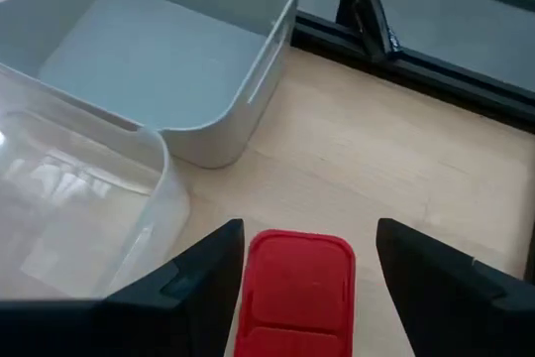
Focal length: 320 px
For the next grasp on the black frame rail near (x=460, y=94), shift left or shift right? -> Right.
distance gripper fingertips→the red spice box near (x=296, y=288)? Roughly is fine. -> 4 cm.
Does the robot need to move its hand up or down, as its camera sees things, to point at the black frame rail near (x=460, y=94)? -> Up.
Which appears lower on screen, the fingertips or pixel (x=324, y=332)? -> Pixel (x=324, y=332).
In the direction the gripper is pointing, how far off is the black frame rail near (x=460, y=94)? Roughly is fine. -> 15 cm.
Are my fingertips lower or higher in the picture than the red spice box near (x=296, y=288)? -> Higher.
